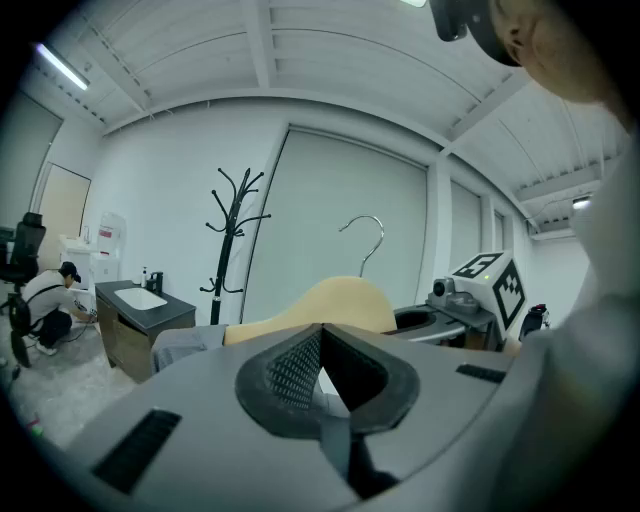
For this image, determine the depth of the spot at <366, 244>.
128.2 cm
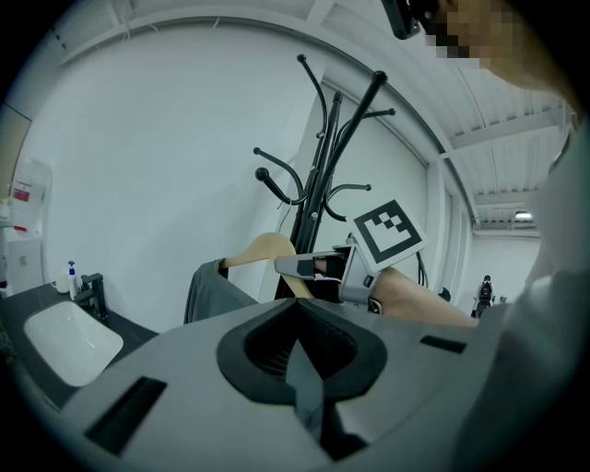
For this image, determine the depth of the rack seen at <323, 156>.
27.6 cm
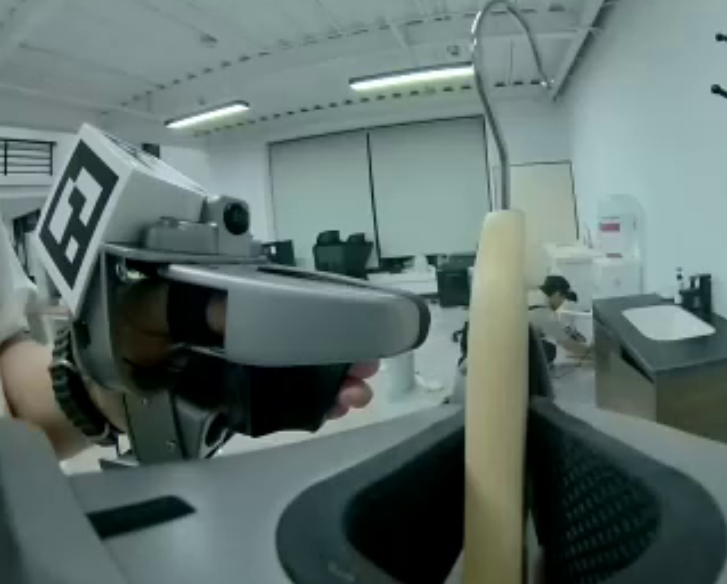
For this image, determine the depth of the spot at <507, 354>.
8.0 cm
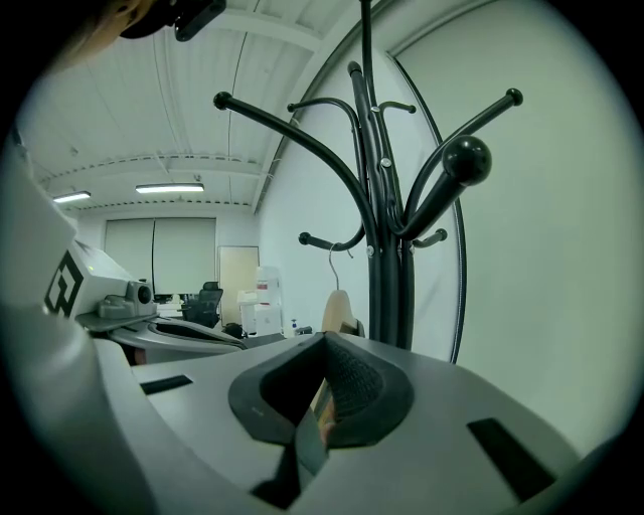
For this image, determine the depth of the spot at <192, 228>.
295.8 cm
